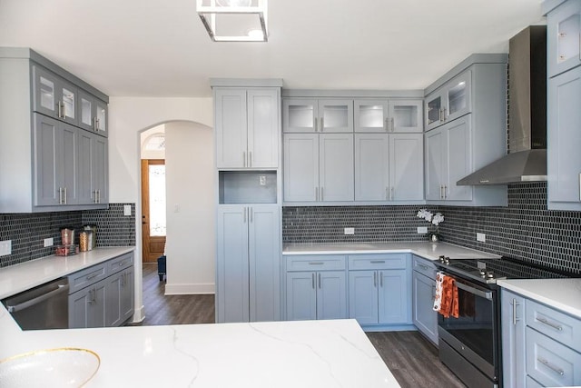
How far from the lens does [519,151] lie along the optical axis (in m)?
2.33

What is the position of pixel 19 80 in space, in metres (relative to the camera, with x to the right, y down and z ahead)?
(-2.18, -0.91, 2.43)

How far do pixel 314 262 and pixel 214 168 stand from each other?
57.6 inches

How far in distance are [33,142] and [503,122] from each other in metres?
4.04

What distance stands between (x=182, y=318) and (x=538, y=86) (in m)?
4.19

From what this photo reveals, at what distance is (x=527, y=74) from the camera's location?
225 centimetres

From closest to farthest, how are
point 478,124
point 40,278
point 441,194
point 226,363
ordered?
point 226,363, point 40,278, point 478,124, point 441,194

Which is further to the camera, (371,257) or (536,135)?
(371,257)

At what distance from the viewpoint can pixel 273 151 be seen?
3.19 meters

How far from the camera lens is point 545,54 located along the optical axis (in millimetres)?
2230

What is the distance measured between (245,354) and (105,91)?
3542 mm

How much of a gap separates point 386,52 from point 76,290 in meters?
3.35

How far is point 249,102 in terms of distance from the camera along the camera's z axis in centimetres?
318

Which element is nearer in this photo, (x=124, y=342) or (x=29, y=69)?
(x=124, y=342)

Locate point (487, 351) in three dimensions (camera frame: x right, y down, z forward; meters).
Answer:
(1.39, 1.11, 2.14)

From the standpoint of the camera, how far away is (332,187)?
355 cm

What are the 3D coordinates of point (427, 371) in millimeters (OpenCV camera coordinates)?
(1169, 1515, 2582)

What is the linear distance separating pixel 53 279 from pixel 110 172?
65.5 inches

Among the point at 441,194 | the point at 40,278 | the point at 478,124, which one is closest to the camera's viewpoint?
the point at 40,278

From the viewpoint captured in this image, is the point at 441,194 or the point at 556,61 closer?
the point at 556,61

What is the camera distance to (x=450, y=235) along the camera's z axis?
141 inches

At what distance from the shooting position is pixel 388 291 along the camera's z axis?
10.9 ft

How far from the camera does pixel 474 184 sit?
8.36 feet
